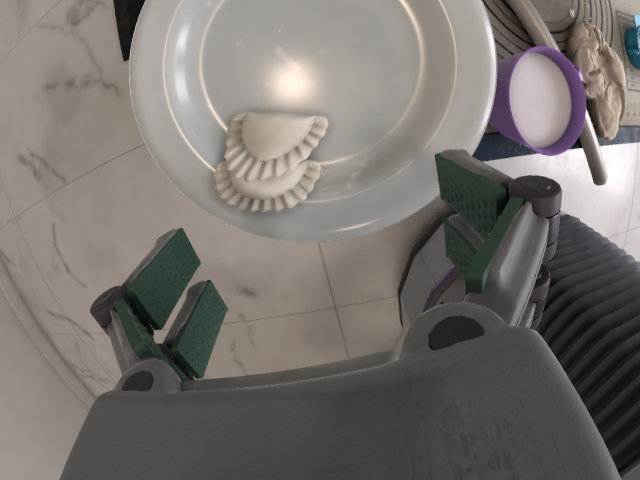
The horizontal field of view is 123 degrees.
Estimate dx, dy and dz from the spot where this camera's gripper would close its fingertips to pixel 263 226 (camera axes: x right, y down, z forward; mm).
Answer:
(-44, -11, 106)

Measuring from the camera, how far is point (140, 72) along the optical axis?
18.0 centimetres

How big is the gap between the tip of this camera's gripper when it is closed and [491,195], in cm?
7.6

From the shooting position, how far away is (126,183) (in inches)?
29.11

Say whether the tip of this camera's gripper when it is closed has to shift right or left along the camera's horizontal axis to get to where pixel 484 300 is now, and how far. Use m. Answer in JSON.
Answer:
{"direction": "right", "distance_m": 0.031}

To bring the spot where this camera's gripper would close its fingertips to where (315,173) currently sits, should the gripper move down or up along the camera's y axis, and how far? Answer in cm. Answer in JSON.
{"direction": "up", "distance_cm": 5.2}

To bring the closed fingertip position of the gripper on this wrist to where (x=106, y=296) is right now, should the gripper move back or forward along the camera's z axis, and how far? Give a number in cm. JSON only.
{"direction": "back", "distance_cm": 4.6}

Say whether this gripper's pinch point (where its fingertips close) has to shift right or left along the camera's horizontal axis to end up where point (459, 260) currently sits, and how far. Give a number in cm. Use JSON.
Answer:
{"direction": "right", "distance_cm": 5.9}

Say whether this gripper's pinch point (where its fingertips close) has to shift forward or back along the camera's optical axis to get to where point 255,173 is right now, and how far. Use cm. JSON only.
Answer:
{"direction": "forward", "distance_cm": 7.8}

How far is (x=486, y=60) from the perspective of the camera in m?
0.171

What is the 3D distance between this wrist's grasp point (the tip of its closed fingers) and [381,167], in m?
0.117

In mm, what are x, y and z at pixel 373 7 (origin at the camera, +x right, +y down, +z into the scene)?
(40, -176, 174)

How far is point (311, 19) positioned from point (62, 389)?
199.8cm

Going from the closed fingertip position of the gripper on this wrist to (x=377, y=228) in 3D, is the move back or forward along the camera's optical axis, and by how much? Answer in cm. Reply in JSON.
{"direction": "forward", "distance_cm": 10.6}

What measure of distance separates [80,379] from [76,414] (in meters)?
0.225

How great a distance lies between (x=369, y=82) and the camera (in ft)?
0.659

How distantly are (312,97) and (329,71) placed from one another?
2.4 centimetres

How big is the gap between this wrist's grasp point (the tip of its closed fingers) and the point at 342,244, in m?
0.681

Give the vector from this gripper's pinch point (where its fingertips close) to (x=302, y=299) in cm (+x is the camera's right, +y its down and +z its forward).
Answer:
(-5.2, 18.0, 76.1)

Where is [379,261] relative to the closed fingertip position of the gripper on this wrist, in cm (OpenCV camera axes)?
(16.9, 6.0, 69.8)
